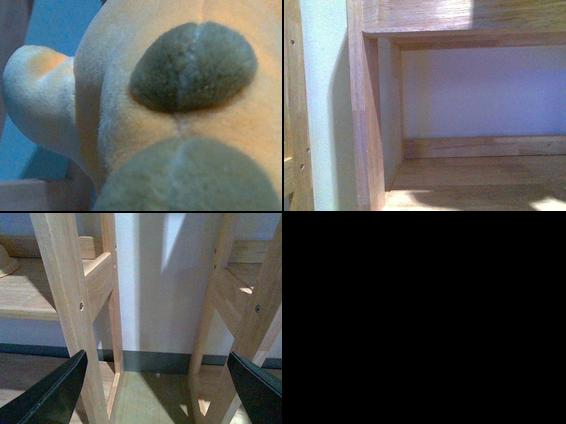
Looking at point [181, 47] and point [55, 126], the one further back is point [55, 126].
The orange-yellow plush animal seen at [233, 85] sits 0.063 meters from the camera.
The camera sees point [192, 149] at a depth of 0.060 meters.
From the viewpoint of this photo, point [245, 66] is 0.064 meters away.
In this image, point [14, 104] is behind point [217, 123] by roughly 0.074 meters.
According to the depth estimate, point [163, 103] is 0.066 meters from the camera.
